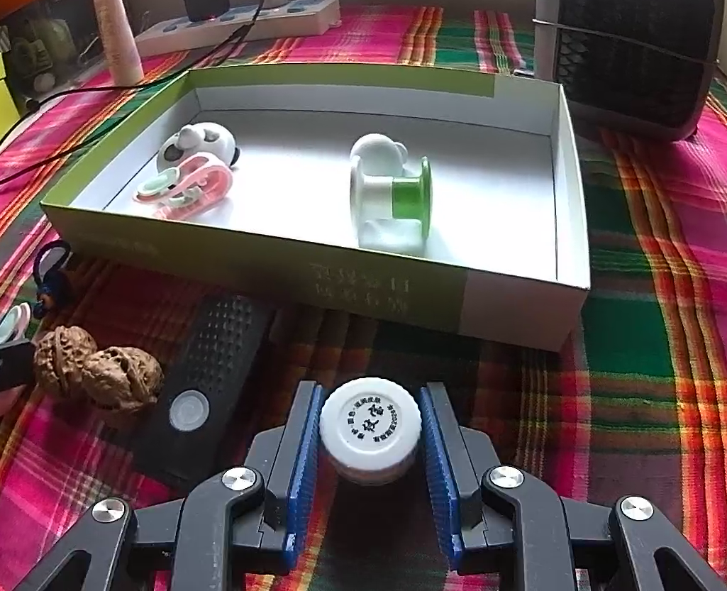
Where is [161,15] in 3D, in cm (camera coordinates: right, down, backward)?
(-31.3, -42.7, -51.7)

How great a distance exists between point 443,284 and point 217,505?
0.09 metres

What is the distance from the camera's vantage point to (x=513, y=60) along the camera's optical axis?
30.8 centimetres

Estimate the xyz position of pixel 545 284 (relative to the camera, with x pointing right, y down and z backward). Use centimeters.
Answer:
(5.2, -0.3, -11.8)

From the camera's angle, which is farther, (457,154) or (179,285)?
(457,154)

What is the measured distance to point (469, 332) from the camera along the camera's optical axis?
0.476ft

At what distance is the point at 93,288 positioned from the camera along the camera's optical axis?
0.18 meters

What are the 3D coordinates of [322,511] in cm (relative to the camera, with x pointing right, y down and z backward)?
(-1.2, 6.3, -11.6)

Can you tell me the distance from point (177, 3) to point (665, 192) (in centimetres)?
66.2

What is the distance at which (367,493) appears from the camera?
0.12 metres

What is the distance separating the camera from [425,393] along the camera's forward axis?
0.381 ft

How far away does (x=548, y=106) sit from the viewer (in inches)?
8.17

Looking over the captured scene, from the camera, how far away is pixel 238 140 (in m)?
0.24

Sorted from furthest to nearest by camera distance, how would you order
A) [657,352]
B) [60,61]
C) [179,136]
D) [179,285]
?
1. [60,61]
2. [179,136]
3. [179,285]
4. [657,352]

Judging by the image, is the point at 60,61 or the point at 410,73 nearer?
the point at 410,73

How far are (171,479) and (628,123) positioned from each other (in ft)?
0.95

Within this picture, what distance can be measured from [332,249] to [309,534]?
0.09m

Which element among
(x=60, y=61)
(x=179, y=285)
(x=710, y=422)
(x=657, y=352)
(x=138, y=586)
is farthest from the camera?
(x=60, y=61)

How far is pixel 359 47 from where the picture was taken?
342 millimetres

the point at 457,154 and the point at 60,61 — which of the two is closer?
the point at 457,154

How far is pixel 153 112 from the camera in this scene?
0.765ft

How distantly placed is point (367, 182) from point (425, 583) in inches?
5.41

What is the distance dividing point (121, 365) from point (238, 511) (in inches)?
3.06
